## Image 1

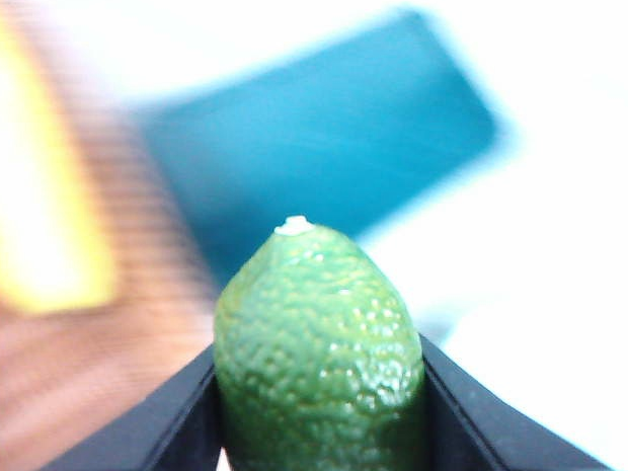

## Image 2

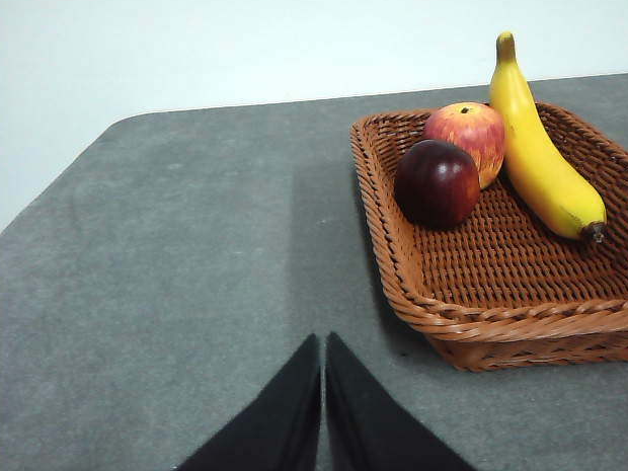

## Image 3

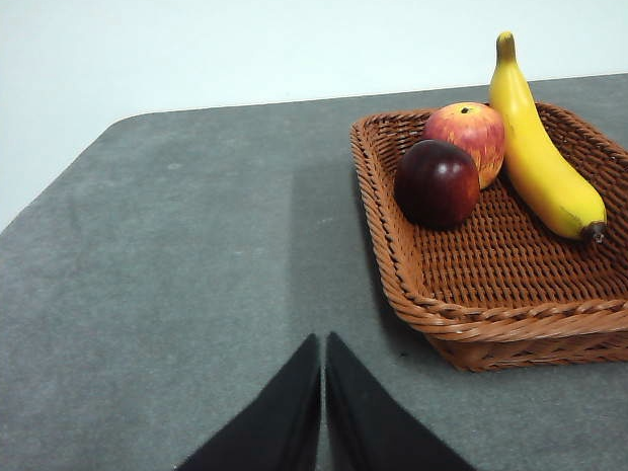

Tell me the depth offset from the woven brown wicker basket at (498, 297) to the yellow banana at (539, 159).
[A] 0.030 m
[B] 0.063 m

B

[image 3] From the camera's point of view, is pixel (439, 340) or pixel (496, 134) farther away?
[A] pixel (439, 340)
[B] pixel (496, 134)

B

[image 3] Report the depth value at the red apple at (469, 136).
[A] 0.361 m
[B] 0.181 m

A

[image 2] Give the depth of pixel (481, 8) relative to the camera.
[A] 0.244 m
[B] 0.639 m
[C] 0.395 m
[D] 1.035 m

B

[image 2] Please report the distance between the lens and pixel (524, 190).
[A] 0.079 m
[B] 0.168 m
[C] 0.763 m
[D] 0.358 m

D

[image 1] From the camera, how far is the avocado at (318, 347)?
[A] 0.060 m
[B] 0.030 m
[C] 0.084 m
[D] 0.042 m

C

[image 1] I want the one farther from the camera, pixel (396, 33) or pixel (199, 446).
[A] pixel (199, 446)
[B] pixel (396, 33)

B

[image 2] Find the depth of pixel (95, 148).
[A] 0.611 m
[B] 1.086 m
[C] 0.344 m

A

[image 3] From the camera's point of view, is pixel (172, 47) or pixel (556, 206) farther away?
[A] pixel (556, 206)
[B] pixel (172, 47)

B

